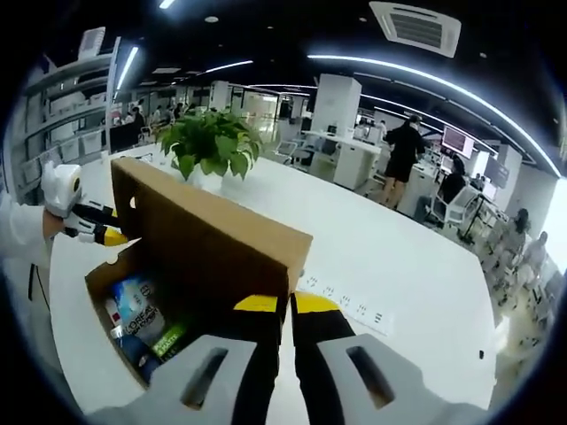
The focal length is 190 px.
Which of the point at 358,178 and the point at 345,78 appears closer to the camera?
the point at 358,178

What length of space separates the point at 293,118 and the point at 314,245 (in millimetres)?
5800

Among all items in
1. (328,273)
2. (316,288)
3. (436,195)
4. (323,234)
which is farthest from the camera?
(436,195)

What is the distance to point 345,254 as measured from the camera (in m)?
0.467

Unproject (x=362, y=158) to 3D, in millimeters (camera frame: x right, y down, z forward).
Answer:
(1236, -813, 2701)

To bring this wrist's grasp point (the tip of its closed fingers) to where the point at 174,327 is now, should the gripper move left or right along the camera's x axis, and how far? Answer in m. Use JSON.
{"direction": "left", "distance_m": 0.156}

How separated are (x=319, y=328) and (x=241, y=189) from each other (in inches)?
27.16

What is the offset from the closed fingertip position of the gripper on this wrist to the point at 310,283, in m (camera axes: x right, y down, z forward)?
(0.043, 0.103, 0.243)

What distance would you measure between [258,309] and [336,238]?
0.471m

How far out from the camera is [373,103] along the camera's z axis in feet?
16.761

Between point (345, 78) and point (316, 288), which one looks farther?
point (345, 78)

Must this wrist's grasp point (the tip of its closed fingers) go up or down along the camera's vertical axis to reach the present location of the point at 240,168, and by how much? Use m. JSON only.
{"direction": "up", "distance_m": 0.182}

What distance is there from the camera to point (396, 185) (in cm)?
222.9

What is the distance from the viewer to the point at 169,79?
4.295 metres

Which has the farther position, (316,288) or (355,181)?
(355,181)

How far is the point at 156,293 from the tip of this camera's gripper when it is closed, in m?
0.260

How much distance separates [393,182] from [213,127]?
8.016ft

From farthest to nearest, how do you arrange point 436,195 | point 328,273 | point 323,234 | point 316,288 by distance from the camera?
1. point 436,195
2. point 323,234
3. point 328,273
4. point 316,288

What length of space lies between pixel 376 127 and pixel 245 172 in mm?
5455

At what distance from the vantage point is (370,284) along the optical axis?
381 mm

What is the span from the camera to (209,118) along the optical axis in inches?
19.14

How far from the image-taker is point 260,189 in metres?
0.733

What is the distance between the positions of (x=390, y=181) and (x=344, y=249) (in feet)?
7.376

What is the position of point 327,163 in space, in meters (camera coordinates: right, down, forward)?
(1.000, -1.080, 4.217)

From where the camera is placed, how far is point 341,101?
177.51 inches

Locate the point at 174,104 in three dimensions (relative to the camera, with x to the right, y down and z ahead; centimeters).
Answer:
(-378.8, -361.0, 482.5)

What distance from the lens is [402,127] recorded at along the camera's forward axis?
195.5cm
